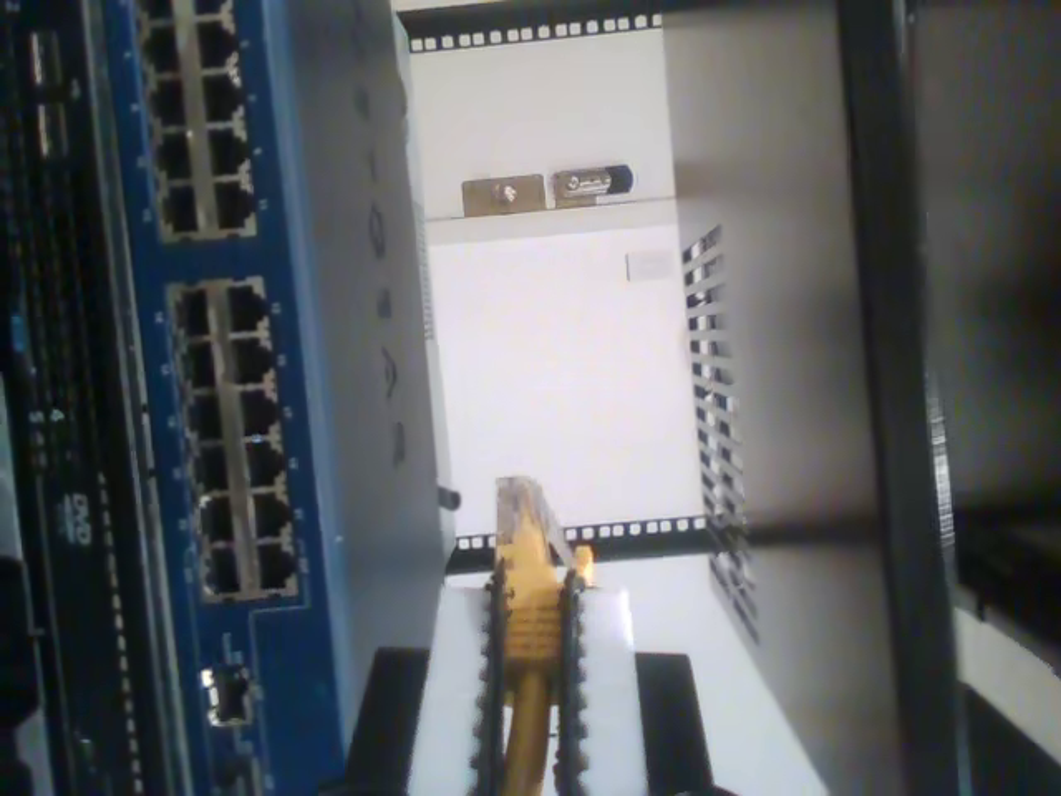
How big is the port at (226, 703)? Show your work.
Real size ≈ 1.6 cm
Edges: (224, 665), (228, 725)
Size in the image = √((228 - 224)² + (725 - 665)²) = 60 px
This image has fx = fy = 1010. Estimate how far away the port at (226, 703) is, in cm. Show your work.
Distance = focal length × real size / size in the image = 1010 × 1.6 / 60 = 26.9 cm
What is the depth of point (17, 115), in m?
0.26
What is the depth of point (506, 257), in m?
1.50
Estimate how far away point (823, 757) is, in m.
0.37
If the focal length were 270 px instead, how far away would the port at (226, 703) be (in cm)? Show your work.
Distance = focal length × real size / size in the image = 270 × 1.6 / 60 = 7.2 cm
